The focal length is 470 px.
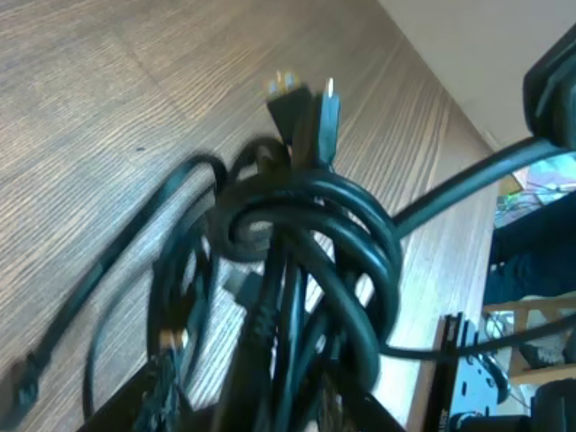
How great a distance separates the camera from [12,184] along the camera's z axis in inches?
10.99

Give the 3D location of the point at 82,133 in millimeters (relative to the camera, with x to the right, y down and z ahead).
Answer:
(-146, -59, 324)

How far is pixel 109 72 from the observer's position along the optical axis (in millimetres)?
357

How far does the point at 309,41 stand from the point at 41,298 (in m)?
0.43

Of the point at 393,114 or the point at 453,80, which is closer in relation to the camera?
the point at 393,114

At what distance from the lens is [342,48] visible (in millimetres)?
611

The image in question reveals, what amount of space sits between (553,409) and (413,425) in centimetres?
12.5

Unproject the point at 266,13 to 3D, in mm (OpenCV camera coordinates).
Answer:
(-24, -227, 527)

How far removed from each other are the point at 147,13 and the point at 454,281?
0.45 meters

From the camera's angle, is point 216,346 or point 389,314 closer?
point 389,314

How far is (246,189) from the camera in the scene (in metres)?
0.10

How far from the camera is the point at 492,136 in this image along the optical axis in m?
0.81

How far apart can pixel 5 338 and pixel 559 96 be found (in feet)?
0.90

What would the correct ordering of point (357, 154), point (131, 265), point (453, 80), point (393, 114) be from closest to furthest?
point (131, 265)
point (357, 154)
point (393, 114)
point (453, 80)

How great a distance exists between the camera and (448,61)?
2.503 feet

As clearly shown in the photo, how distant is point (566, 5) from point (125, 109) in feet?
2.04

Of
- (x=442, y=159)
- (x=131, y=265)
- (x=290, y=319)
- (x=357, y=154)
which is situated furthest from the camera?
(x=442, y=159)

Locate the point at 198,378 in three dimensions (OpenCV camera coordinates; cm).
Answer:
(-6.1, 11.1, 31.8)

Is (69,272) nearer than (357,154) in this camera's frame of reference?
Yes

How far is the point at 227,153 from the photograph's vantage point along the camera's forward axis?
1.348 ft

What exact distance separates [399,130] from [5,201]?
490mm

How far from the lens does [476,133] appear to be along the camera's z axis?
2.638ft

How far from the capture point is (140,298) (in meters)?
0.31
